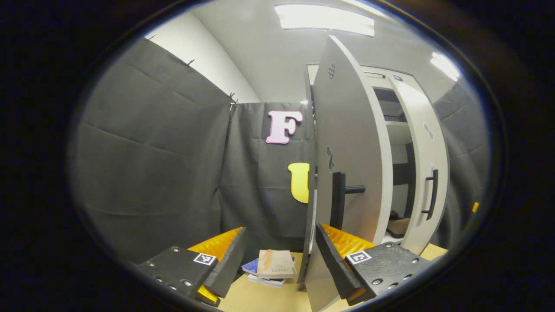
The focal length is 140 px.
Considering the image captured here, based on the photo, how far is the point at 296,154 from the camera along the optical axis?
36.57 inches

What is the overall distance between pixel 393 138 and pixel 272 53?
1.975 metres

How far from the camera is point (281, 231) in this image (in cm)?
85.1

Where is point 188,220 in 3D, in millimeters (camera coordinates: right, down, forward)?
(-533, 416, 605)

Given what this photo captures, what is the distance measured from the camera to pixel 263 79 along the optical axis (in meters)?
2.091

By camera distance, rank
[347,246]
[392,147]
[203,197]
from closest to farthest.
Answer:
[347,246], [392,147], [203,197]

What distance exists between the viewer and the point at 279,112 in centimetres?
100.3

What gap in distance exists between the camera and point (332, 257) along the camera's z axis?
2.80 inches

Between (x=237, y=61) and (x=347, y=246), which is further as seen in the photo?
(x=237, y=61)

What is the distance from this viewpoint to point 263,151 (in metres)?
0.953

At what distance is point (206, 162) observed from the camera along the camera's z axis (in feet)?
2.669

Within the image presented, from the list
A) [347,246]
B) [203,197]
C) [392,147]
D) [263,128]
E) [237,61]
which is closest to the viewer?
[347,246]

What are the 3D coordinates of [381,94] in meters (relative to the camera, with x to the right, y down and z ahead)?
(0.416, -0.292, 0.389)

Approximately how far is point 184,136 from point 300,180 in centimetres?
77.7

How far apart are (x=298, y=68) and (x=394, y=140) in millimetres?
1971

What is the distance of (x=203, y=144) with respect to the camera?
79.4 centimetres

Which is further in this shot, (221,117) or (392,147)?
(221,117)

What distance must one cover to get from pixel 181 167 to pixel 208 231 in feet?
1.692

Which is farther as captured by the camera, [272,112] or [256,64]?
[256,64]

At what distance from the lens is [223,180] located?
93.2 centimetres

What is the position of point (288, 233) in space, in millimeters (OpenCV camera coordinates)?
(63, 605, 845)

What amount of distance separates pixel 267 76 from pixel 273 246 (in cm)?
263.4

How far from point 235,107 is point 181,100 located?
0.497m
